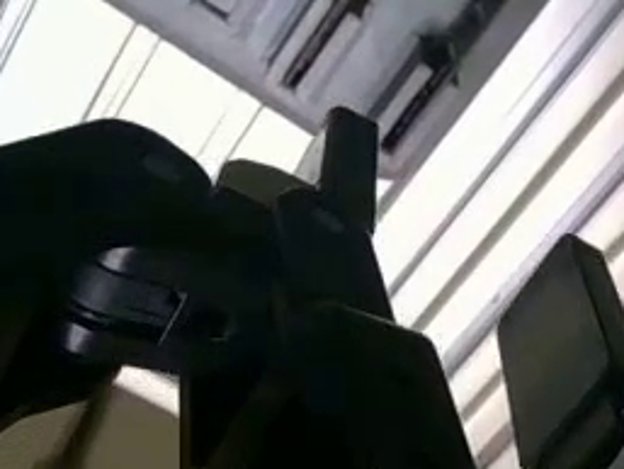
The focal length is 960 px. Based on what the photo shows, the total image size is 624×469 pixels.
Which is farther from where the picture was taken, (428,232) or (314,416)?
(428,232)

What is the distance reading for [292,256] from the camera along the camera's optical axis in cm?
10.6

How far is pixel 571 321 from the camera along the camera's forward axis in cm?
13.4

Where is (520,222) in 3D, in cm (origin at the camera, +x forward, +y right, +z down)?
(33.8, 7.5, -0.4)

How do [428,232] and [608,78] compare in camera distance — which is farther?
[428,232]

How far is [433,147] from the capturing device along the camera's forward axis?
0.33 metres

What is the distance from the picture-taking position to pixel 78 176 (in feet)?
0.34

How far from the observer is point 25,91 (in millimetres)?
336

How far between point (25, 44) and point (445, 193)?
0.15 meters

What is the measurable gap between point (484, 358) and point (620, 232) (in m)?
0.07

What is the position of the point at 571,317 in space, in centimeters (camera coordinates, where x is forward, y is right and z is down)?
(13.5, 3.7, 1.2)

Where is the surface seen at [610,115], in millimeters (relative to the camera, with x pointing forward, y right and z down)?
(315, 101, -40)

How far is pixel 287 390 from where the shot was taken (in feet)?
0.31

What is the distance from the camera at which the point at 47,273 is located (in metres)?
0.09

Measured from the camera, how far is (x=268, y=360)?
4.19 inches

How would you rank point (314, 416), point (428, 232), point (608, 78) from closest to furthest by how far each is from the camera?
point (314, 416), point (608, 78), point (428, 232)

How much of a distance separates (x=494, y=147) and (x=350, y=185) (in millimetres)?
209

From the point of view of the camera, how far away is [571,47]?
306 millimetres

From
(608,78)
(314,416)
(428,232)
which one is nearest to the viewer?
(314,416)

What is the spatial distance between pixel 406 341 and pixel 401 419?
0.040ft

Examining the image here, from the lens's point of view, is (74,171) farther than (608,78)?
No
